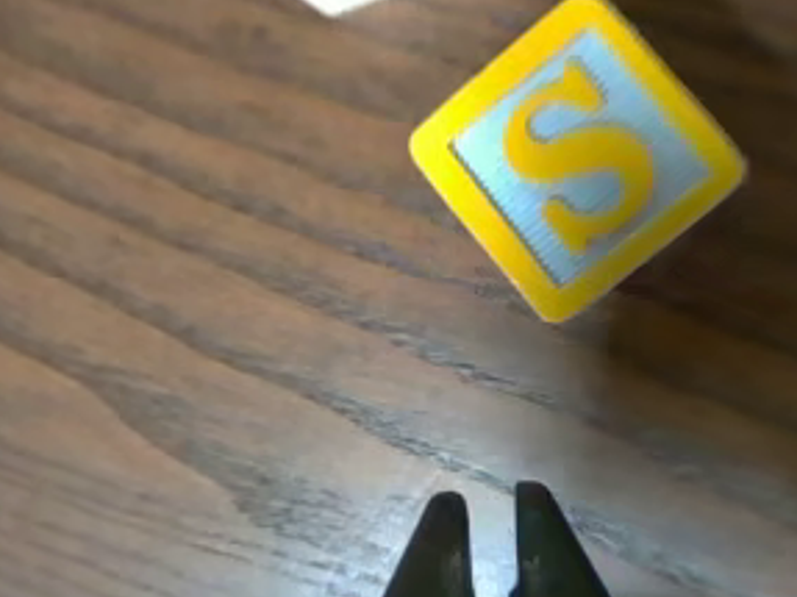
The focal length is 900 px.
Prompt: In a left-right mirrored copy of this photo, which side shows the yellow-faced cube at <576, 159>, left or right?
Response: left

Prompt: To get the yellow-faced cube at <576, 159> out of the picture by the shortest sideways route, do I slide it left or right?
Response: right

